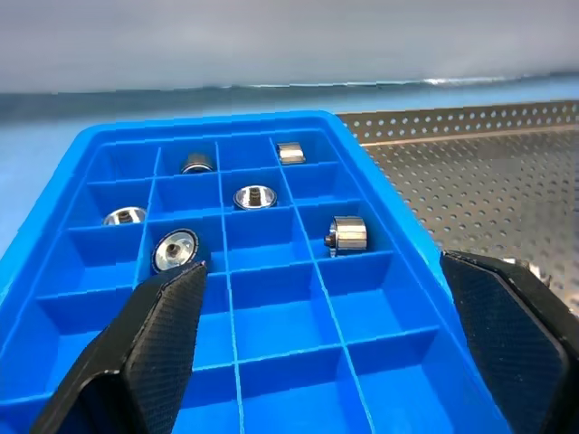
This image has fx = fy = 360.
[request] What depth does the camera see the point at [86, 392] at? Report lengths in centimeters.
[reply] Maybe 5.8 cm.
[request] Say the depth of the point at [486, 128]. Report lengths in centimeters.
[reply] Approximately 52.1 cm.
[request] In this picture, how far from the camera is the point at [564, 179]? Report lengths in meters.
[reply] It's roughly 0.430 m from the lens.
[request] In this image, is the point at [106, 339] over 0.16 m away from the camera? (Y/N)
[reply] N.
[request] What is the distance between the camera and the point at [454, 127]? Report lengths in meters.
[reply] Close to 0.512 m.
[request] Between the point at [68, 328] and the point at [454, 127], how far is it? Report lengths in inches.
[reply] Straight line: 20.1 in.
